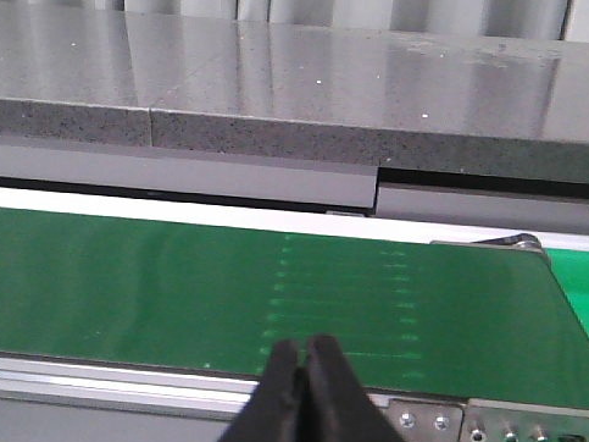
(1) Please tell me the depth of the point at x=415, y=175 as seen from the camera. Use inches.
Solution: Close to 23.3 in.
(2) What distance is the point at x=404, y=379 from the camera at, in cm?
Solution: Close to 28.3 cm.
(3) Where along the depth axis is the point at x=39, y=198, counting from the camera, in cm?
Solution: Close to 59.6 cm.
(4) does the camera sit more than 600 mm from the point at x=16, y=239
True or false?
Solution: false
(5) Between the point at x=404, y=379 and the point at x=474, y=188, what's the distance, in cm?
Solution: My estimate is 34.9 cm.
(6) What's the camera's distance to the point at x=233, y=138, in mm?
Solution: The point at x=233, y=138 sits about 572 mm away.
